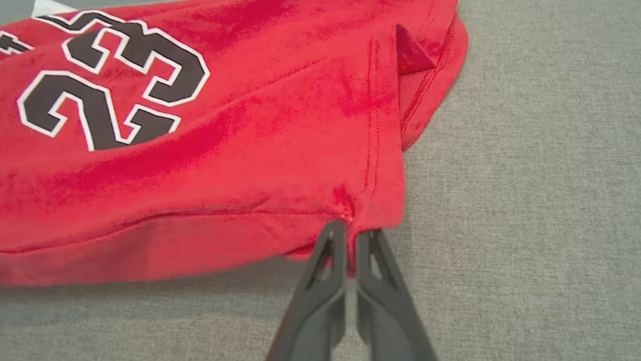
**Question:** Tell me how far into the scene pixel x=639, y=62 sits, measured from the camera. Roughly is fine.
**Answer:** ~0.24 meters

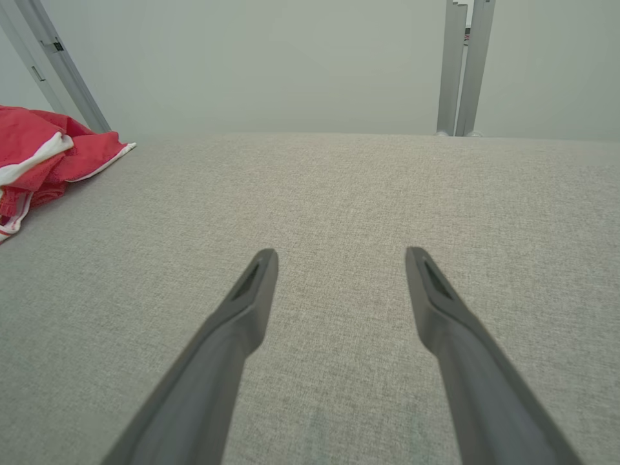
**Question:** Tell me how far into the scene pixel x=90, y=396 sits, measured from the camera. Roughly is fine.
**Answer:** ~0.21 meters

